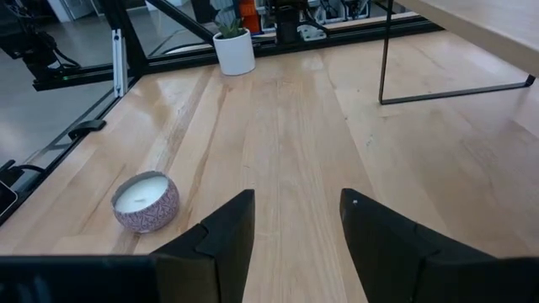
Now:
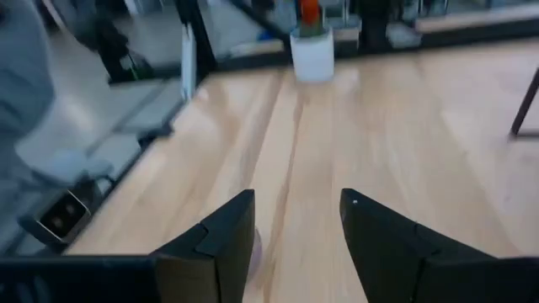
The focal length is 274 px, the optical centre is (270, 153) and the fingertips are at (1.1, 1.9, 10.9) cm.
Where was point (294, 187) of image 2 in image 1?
[212, 154]
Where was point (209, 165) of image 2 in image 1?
[139, 146]
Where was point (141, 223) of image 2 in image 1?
[73, 200]
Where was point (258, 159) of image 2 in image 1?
[184, 137]
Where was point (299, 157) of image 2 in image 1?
[219, 133]
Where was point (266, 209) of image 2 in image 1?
[187, 174]
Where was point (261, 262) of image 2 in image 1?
[179, 213]
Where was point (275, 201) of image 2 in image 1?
[196, 167]
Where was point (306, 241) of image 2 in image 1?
[217, 193]
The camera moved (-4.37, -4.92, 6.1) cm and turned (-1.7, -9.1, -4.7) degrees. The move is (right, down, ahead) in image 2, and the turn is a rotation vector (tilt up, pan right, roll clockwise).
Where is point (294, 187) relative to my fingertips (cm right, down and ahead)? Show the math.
Same point in image 1: (212, 154)
Lens distortion: small
Without the rotation = (212, 154) rotated by (1.7, 9.1, 4.7) degrees = (257, 143)
Shift in y = 143 - 187 = -44 px
Pixels from centre = 143 - 153 = -10 px
Depth = (focal length × move down - pixels from centre × move ahead) / shift = (274 × (-4.92) - (-10) × 6.1) / (-44) = (-1348.08 - (-61)) / (-44) = -1287.08 / (-44) = 29.3 cm
Right of the camera = (x - centre x) × depth / focal length = (294 - 270) × 29.3 / 274 = 2.6 cm
Down from the camera = (y - centre y) × depth / focal length = (187 - 153) × 29.3 / 274 = 3.6 cm
From the fingertips = (right, down, depth) - fingertips = (2.6, 3.6, 29.3) - (1.1, 1.9, 10.9) = (1.5, 1.7, 18.4) cm
Between the fingers? no
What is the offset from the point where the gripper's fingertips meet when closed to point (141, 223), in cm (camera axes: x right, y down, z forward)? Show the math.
Same point in image 1: (73, 200)
Lens distortion: small
Without the rotation = (73, 200) rotated by (1.7, 9.1, 4.7) degrees = (131, 175)
Shift in y = 175 - 223 = -48 px
Pixels from centre = 175 - 153 = 22 px
Depth = (focal length × move down - pixels from centre × move ahead) / shift = (274 × (-4.92) - 22 × 6.1) / (-48) = (-1348.08 - 134.2) / (-48) = -1482.28 / (-48) = 30.9 cm
Right of the camera ≈ -14.6 cm
Down from the camera ≈ 8.0 cm
From the fingertips = (right, down, depth) - fingertips = (-14.6, 8.0, 30.9) - (1.1, 1.9, 10.9) = (-15.7, 6.1, 20.0) cm
Between the fingers? no
